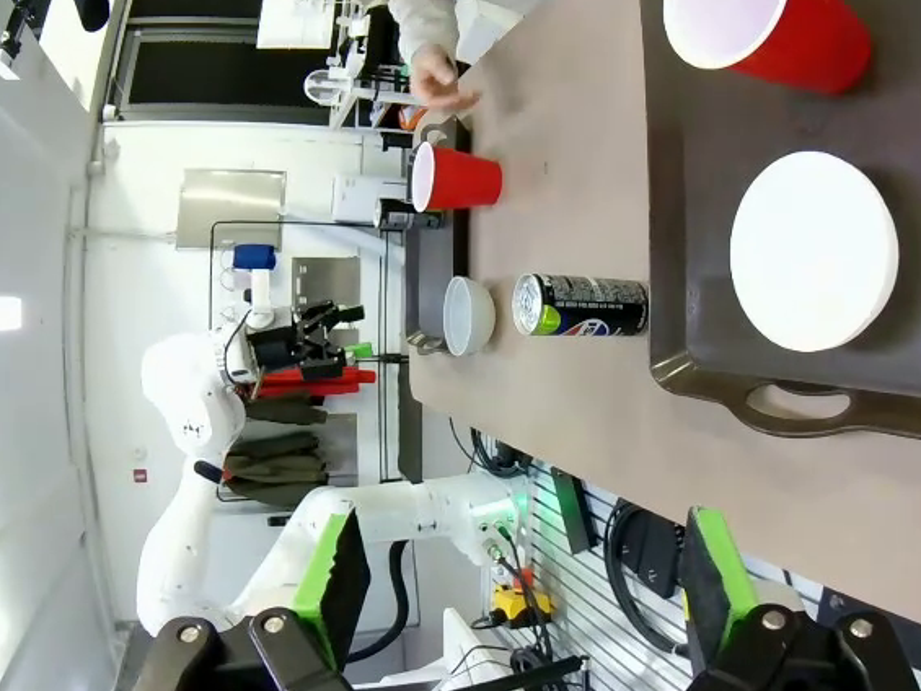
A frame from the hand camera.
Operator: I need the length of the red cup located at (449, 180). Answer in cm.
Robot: around 12.6 cm
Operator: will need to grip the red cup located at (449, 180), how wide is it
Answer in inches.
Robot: around 3.0 in
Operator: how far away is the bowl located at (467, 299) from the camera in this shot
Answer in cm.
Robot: around 83.1 cm
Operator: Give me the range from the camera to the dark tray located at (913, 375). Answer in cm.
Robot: around 28.7 cm
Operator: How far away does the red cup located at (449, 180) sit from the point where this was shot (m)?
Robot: around 0.759 m
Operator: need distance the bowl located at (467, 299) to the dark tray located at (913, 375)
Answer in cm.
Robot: around 62.1 cm
